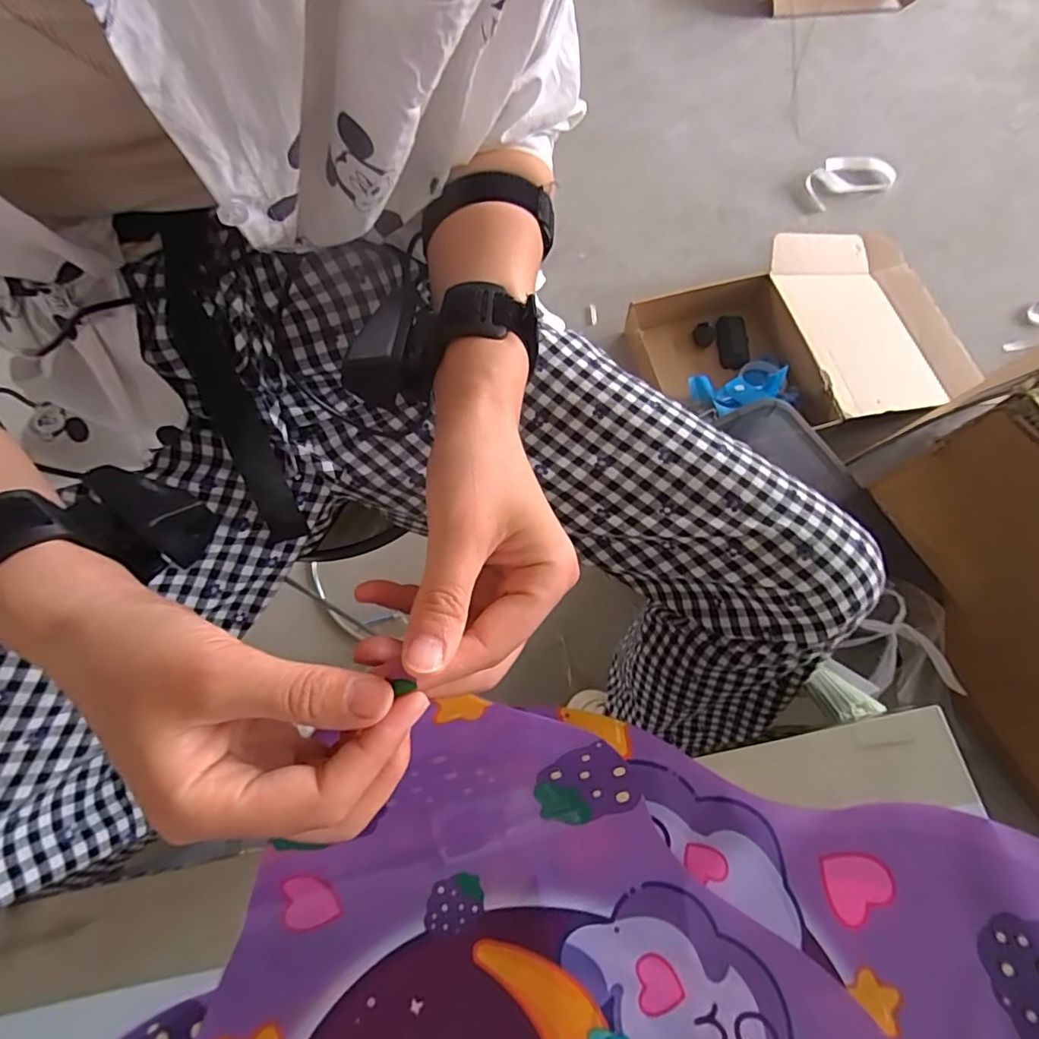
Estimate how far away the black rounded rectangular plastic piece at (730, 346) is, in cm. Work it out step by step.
Opposite edges: (729, 315), (734, 371)
Physical span ~ 10.3 cm
Span in the image = sqrt((734 - 729)**2 + (371 - 315)**2) = 56 px
Focal length ~ 550 px
Distance = focal length * physical span / span in the image = 550 * 10.3 / 56 = 101.2 cm
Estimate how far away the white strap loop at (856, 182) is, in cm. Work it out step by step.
Opposite edges: (805, 192), (892, 166)
Physical span ~ 18.7 cm
Span in the image = sqrt((892 - 805)**2 + (192 - 166)**2) = 91 px
Distance = focal length * physical span / span in the image = 550 * 18.7 / 91 = 113.0 cm
